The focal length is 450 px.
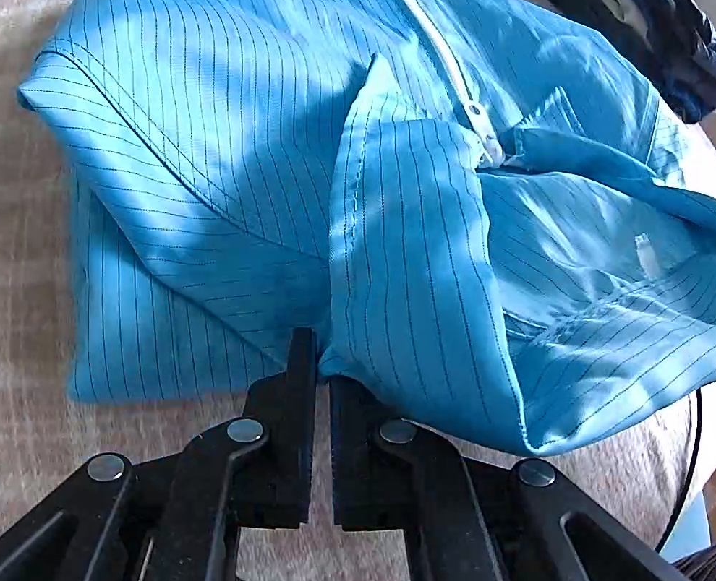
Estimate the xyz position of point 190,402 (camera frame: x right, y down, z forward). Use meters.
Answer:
(-0.057, 0.040, 0.145)

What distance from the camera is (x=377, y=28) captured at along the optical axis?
19.0cm

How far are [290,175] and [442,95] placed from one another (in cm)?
9.5

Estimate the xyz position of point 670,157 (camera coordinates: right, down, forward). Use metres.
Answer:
(0.192, -0.072, 0.215)

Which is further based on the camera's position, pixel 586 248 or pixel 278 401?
pixel 586 248

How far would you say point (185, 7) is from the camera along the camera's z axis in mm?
141

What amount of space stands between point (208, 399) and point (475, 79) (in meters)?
0.191

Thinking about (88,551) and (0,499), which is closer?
(88,551)

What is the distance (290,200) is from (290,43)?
2.80 inches

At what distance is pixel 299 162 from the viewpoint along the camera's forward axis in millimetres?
145

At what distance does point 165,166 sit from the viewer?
0.403 feet

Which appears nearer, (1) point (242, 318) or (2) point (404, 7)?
(1) point (242, 318)

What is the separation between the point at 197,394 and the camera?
133 mm

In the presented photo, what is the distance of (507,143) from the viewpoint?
0.643 ft

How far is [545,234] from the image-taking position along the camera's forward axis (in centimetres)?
14.9

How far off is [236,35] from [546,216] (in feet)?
0.443

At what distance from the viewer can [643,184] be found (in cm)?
17.2

